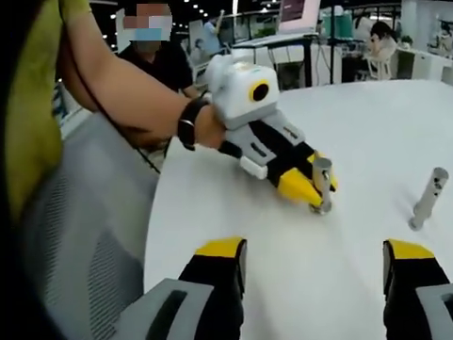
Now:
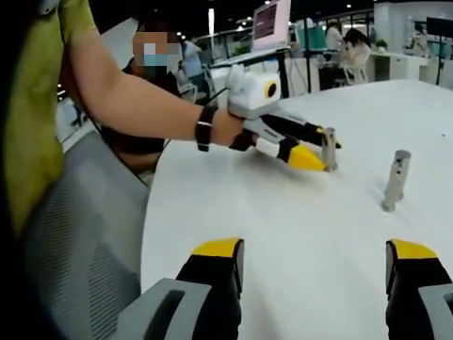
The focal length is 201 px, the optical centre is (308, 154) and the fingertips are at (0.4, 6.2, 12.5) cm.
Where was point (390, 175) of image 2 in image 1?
[424, 194]
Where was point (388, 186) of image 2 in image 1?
[419, 204]
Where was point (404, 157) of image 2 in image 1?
[442, 177]
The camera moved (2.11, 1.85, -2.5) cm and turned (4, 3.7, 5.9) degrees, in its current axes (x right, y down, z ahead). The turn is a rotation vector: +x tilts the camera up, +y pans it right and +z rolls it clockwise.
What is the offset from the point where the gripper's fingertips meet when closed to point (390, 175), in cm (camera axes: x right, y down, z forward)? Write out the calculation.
Same point in image 1: (424, 194)
Lens distortion: too large to triangulate
Depth ~ 21.0 cm
Right of the camera ~ 9.2 cm
Down from the camera ~ 2.3 cm
From the fingertips = (right, down, depth) - fingertips = (9.2, 2.3, 21.0) - (0.4, 6.2, 12.5) = (8.8, -3.9, 8.5) cm
Would closing now pinch that exact spot? no
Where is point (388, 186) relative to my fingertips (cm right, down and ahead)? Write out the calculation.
Same point in image 1: (419, 204)
Lens distortion: too large to triangulate
Depth ~ 21.3 cm
Right of the camera ~ 9.1 cm
Down from the camera ~ 3.6 cm
From the fingertips = (right, down, depth) - fingertips = (9.1, 3.6, 21.3) - (0.4, 6.2, 12.5) = (8.7, -2.6, 8.8) cm
Would closing now pinch that exact spot? no
